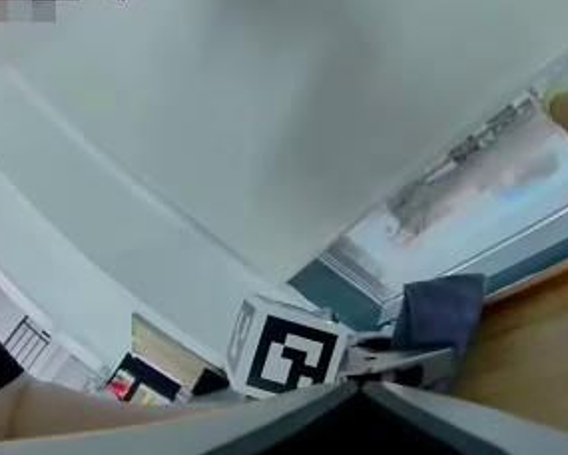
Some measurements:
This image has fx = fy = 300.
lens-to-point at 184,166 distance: 63.8 cm
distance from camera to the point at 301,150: 47.1 cm
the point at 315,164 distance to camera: 47.4 cm
